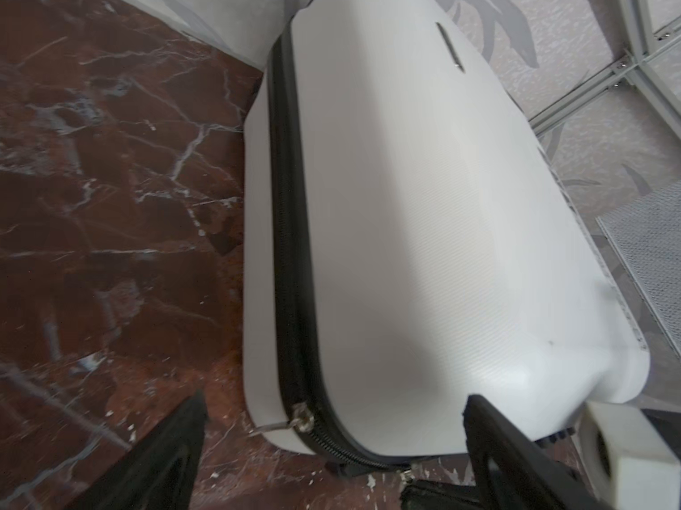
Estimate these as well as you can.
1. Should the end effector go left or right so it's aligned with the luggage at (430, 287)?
right
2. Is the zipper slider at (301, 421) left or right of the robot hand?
left
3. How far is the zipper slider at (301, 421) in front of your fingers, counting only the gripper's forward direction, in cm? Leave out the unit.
3.6
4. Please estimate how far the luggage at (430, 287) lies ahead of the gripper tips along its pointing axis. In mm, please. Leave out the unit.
44
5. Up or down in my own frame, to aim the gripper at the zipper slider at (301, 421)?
down
